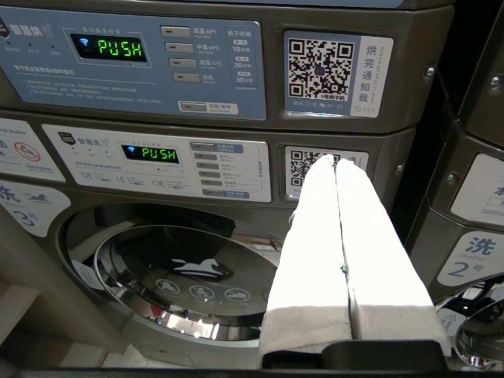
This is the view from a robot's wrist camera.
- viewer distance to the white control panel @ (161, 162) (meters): 0.447
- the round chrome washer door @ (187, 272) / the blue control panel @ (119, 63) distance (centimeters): 46.2
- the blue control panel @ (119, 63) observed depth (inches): 13.7
